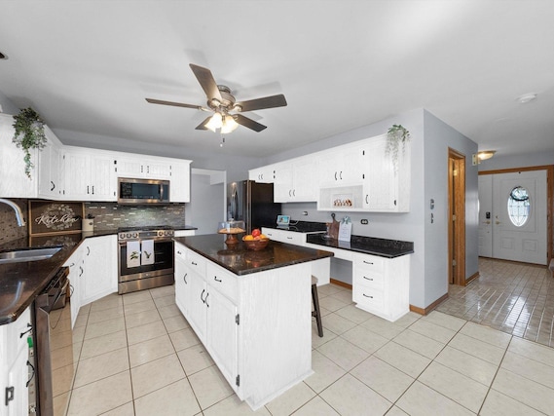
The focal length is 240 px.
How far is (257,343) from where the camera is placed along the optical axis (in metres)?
1.56

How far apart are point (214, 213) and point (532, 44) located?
5.38 metres

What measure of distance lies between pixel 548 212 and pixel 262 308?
22.2 ft

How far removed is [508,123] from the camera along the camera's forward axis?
3.32 m

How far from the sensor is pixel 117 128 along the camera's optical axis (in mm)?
3472

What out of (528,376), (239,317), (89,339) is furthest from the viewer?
(89,339)

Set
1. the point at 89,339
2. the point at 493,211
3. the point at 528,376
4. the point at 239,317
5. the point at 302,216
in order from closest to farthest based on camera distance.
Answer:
the point at 239,317
the point at 528,376
the point at 89,339
the point at 302,216
the point at 493,211

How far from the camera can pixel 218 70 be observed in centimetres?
203

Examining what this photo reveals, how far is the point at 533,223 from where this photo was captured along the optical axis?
528 cm

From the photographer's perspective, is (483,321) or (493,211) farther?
(493,211)

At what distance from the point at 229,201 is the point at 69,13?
368 centimetres

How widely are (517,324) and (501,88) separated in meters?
2.53

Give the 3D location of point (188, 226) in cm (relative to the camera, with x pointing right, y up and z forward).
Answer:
(-170, -35, 445)

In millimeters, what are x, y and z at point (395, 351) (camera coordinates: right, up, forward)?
(1084, -1311, 2181)

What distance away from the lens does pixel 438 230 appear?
3153 mm

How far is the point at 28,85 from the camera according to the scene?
2252mm

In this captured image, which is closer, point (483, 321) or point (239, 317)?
point (239, 317)

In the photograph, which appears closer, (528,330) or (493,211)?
(528,330)

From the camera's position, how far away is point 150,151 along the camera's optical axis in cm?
435

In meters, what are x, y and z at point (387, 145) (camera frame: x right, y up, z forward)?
(1.33, 0.75, 2.88)

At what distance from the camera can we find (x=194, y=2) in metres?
1.38

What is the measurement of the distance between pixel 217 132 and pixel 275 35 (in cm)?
223

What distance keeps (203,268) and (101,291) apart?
2.34 meters
